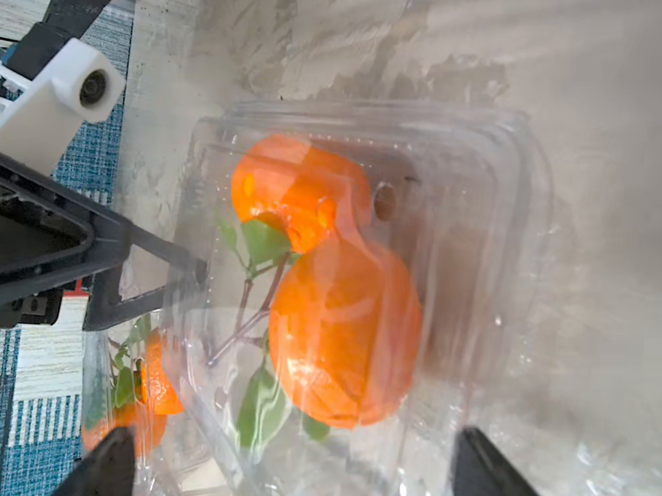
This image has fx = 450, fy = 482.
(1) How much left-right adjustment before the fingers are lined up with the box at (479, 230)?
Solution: The lateral shift required before the jaws line up with the box at (479, 230) is 68 millimeters to the right.
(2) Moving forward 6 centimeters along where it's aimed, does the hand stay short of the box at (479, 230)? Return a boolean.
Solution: True
